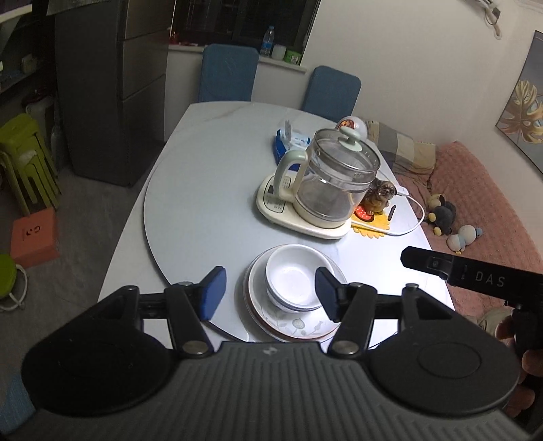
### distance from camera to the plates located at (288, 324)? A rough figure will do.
Approximately 0.4 m.

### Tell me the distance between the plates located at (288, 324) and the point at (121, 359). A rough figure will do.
I'd say 0.4 m.

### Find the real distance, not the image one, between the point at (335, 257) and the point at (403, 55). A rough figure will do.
My estimate is 1.7 m.

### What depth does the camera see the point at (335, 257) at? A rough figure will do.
It's about 0.6 m away.

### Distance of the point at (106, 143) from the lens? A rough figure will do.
The point at (106, 143) sits about 1.3 m away.

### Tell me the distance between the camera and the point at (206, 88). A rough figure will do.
The camera is 1.5 m from the point at (206, 88).

